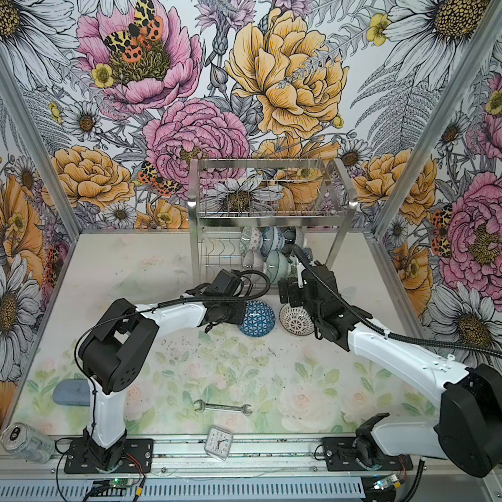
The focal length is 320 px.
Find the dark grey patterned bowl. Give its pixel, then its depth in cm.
(288, 237), 114.1 cm
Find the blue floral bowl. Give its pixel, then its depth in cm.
(270, 233), 113.5 cm
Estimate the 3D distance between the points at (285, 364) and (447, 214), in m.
0.640
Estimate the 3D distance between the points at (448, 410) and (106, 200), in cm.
109.5
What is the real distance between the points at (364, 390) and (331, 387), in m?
0.088
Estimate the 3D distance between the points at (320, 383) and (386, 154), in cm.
75.3
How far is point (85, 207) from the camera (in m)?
1.174
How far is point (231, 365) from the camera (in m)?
0.898
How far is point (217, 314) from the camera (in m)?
0.737
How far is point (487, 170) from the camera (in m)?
0.788
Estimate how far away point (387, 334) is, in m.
0.543
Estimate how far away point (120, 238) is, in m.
1.208
